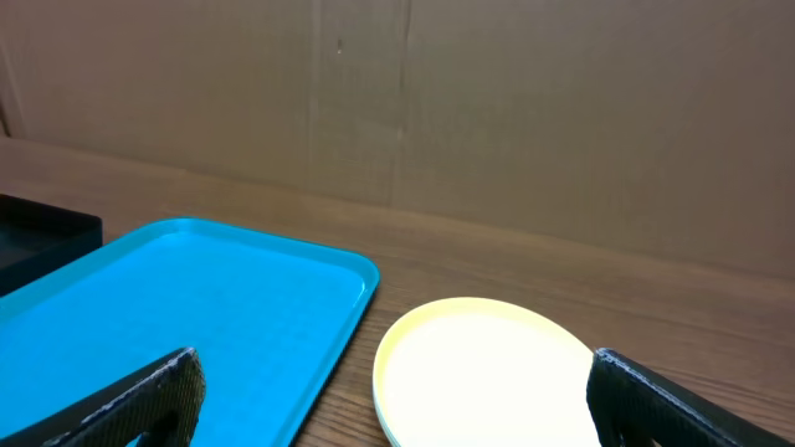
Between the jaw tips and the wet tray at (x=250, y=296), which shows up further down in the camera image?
the jaw tips
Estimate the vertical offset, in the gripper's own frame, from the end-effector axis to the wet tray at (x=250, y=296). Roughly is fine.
17 cm down
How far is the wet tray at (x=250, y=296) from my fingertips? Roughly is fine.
35 cm
